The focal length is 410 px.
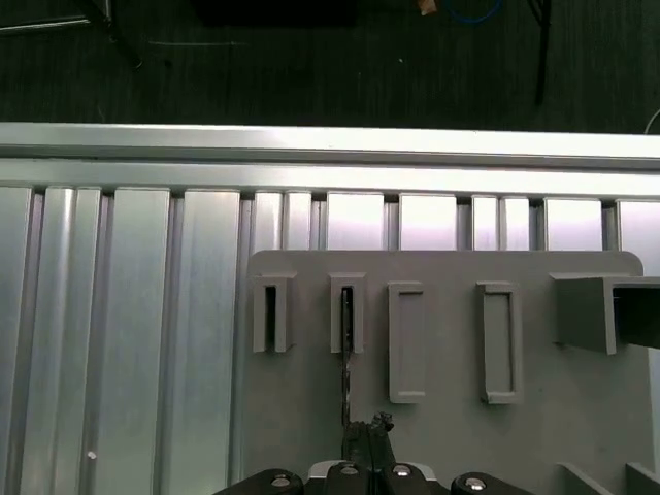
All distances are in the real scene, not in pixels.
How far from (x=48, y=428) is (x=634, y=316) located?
12.12 inches

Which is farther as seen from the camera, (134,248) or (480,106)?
(480,106)

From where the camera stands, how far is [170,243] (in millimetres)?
221

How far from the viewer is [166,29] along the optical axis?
3.451 feet

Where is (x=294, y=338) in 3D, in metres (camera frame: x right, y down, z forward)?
(-0.018, 0.044, 0.211)

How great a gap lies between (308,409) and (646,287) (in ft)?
0.55

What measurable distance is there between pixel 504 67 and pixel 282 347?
1.11 m

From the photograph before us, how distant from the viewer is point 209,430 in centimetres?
21.5

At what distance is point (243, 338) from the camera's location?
0.716 feet

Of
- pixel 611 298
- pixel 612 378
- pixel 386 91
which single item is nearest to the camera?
pixel 611 298

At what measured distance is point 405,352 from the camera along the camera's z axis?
0.20 meters

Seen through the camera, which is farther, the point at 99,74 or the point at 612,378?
the point at 99,74

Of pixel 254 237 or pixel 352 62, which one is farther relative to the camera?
pixel 352 62

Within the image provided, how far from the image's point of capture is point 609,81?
1056 millimetres

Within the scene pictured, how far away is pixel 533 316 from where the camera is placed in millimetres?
211

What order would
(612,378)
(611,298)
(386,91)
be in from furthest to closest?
(386,91) → (612,378) → (611,298)

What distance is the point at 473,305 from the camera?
21.1 cm

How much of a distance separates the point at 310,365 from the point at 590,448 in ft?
0.49

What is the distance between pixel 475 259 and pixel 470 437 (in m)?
0.09

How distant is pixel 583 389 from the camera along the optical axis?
0.21 metres

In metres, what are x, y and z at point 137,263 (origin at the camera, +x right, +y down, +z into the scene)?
(-0.103, 0.006, 0.220)

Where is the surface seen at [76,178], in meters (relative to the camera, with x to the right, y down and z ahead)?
(-0.137, -0.041, 0.221)

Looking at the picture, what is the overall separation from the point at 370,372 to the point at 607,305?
112 millimetres
